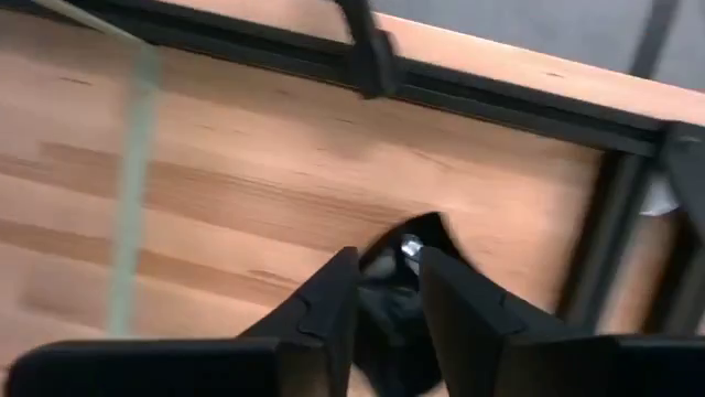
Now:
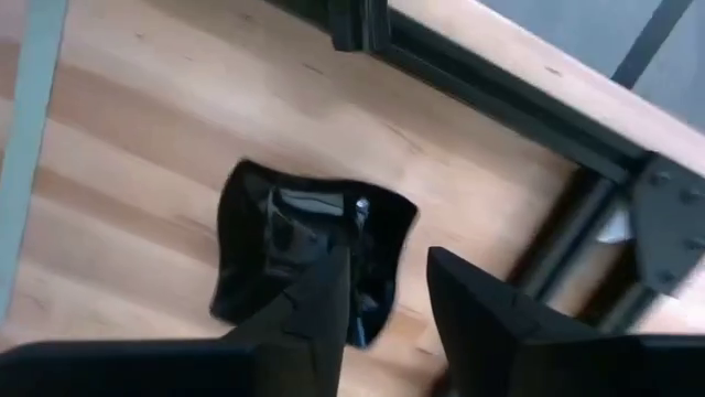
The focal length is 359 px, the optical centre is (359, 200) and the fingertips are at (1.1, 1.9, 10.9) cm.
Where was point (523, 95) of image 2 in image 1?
[532, 100]
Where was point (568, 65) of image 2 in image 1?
[572, 68]
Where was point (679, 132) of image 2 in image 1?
[698, 101]
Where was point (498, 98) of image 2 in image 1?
[511, 108]
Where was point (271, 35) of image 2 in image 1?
[306, 103]
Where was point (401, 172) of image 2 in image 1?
[438, 191]
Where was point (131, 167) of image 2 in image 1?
[209, 234]
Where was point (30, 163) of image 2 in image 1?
[131, 246]
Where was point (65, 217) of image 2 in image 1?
[160, 288]
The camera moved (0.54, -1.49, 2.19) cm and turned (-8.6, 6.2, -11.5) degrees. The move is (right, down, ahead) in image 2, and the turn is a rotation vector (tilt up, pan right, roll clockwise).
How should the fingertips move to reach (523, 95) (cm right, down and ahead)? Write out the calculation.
Same point in image 1: (532, 100)
Lens distortion: small
With the camera's turn undone = (532, 100) rotated by (8.6, -6.2, 11.5) degrees = (515, 79)
Parallax in y = 79 - 95 = -16 px
Pixels from centre = 79 - 200 = -121 px
Depth = (focal length · move down - pixels from centre · move ahead) / parallax = (359 · (-1.49) - (-121) · 2.19) / (-16) = (-534.91 - (-264.99)) / (-16) = -269.92 / (-16) = 16.9 cm
Right of the camera = (x - centre x) · depth / focal length = (523 - 359) · 16.9 / 359 = 7.7 cm
Down from the camera = (y - centre y) · depth / focal length = (95 - 200) · 16.9 / 359 = -4.9 cm
From the fingertips = (right, down, depth) - fingertips = (7.7, -4.9, 16.9) - (1.1, 1.9, 10.9) = (6.6, -6.8, 6.0) cm
Would the fingertips close on that exact spot? no
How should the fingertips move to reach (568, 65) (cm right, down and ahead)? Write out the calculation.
Same point in image 1: (572, 68)
Lens distortion: small
With the camera's turn undone = (572, 68) rotated by (8.6, -6.2, 11.5) degrees = (560, 56)
Parallax in y = 56 - 65 = -9 px, too small to triangulate
Depth ≈ 18.3 cm
Right of the camera = (x - centre x) · depth / focal length = (568 - 359) · 18.3 / 359 = 10.7 cm
Down from the camera = (y - centre y) · depth / focal length = (65 - 200) · 18.3 / 359 = -6.9 cm
From the fingertips = (right, down, depth) - fingertips = (10.7, -6.9, 18.3) - (1.1, 1.9, 10.9) = (9.6, -8.8, 7.4) cm
Would the fingertips close on that exact spot? no
